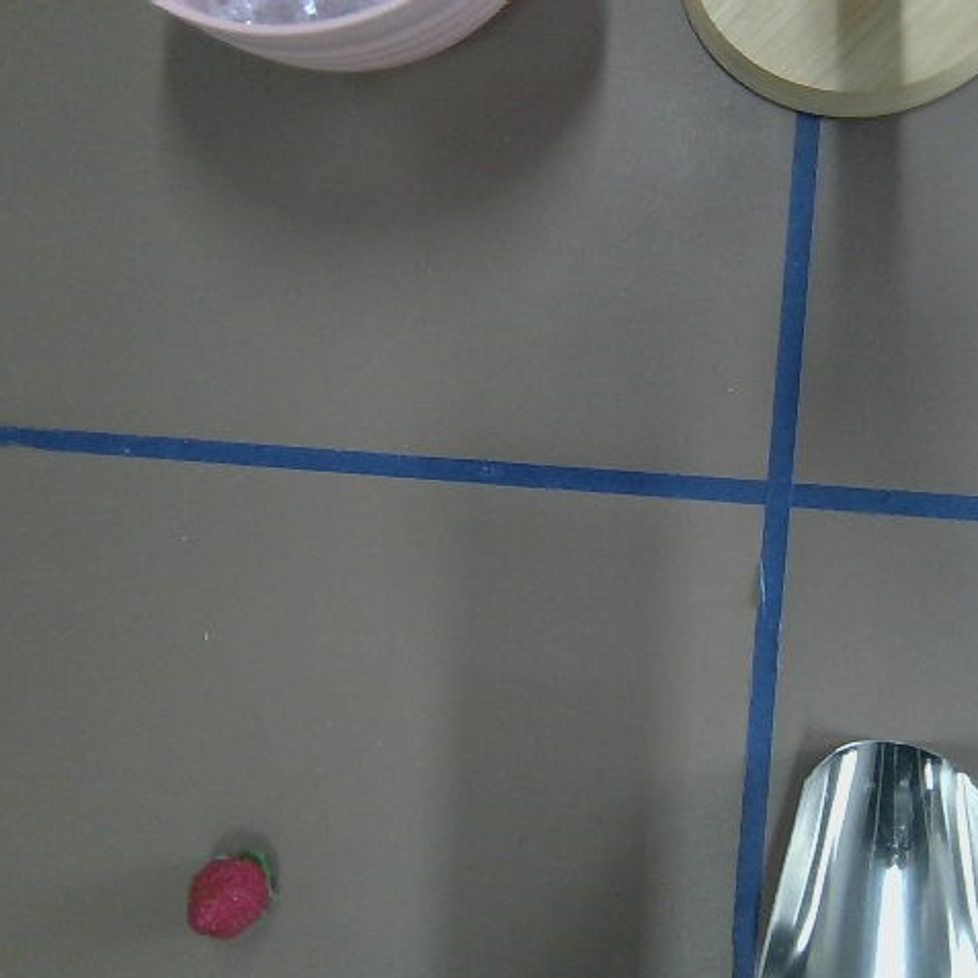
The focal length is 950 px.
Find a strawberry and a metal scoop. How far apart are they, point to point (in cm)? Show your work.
Strawberry: pixel (230, 892), depth ≈ 37.8 cm
Metal scoop: pixel (890, 897), depth ≈ 35.3 cm
Difference in the image plane ≈ 25.6 cm
Depth difference = 37.8 − 35.3 = 2.5 cm
Total distance = √(difference in the image plane² + depth difference²) = √(25.6² + 2.5²) = 25.7 cm
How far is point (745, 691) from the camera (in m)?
0.382
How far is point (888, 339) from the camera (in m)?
0.384
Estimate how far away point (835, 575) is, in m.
0.380
